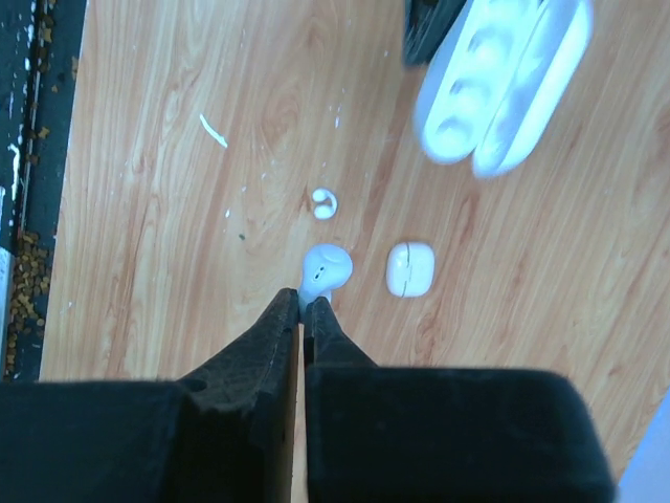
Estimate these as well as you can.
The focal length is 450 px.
**Question:** How long would a straight line from the small closed white case seen at (410, 268) to the tiny white earbud seen at (326, 266) be? Use mm. No need to be exact.
**Answer:** That's roughly 294 millimetres.

**Question:** Tell me the distance between the camera and the tiny white earbud seen at (326, 266). Use mm. No need to be exact.
**Answer:** 140 millimetres.

**Question:** In the actual world, point (143, 139) is how far from point (140, 213)? Use mm. No need to be exact.
**Answer:** 63 millimetres

**Question:** Is the distance from the camera to point (623, 279) greater than the distance to the small closed white case seen at (410, 268)? (yes/no)
**Answer:** Yes

